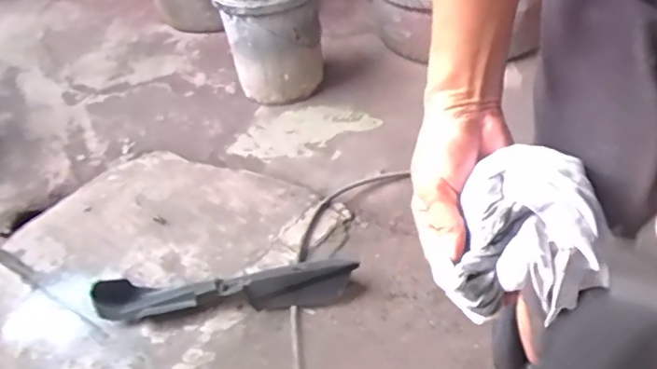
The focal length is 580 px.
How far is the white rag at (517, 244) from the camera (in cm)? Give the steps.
Edge pixels: (545, 147), (545, 326)
Real span: about 13.1 cm
Span in pixels = 326 - 147 = 179 px
Depth = focal length * real span / span in pixels = 580 * 13.1 / 179 = 42.4 cm
